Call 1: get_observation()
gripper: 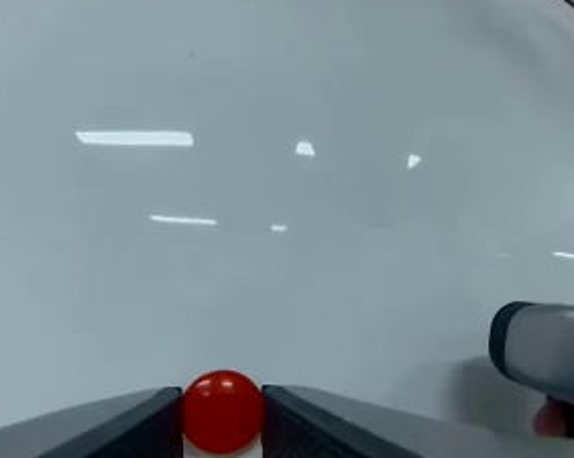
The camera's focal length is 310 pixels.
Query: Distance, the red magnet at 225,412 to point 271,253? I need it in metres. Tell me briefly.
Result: approx 0.065 metres
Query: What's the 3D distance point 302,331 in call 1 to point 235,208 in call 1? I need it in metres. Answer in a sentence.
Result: My estimate is 0.055 metres.
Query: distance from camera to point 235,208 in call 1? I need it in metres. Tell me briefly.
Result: Estimated at 0.122 metres.
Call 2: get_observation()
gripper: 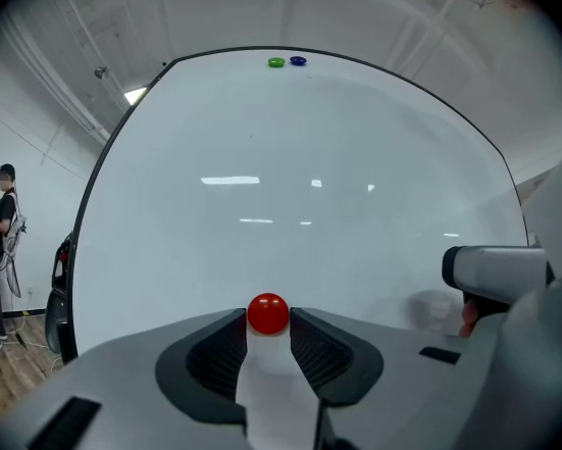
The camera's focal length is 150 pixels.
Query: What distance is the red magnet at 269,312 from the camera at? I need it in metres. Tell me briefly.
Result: Roughly 0.115 metres.
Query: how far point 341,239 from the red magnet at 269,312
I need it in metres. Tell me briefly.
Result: Close to 0.083 metres.
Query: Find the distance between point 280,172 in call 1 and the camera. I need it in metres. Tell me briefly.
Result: 0.130 metres or so.
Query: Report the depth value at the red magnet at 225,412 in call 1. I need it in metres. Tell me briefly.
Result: Around 0.107 metres.
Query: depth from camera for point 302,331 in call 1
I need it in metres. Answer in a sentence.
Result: I'd say 0.115 metres.
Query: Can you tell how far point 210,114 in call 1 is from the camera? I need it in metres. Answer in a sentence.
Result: Point 210,114 in call 1 sits about 0.131 metres away.
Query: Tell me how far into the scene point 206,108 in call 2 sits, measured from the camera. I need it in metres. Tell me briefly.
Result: About 0.156 metres from the camera.
